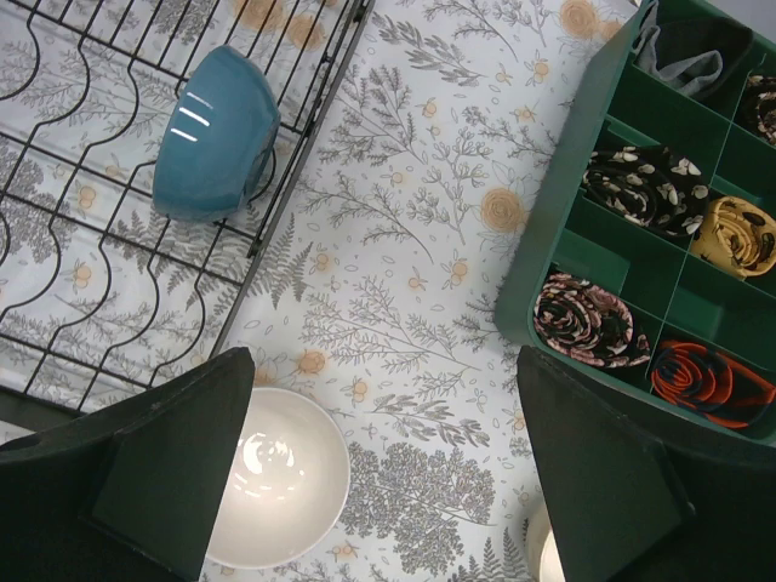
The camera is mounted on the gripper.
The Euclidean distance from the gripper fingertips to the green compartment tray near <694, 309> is 41.9 cm.
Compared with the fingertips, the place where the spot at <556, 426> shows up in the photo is lower.
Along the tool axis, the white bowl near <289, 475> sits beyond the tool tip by 4.8 cm.
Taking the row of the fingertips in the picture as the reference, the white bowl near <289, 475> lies below it.
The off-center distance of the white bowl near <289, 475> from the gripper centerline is 7.5 cm left.
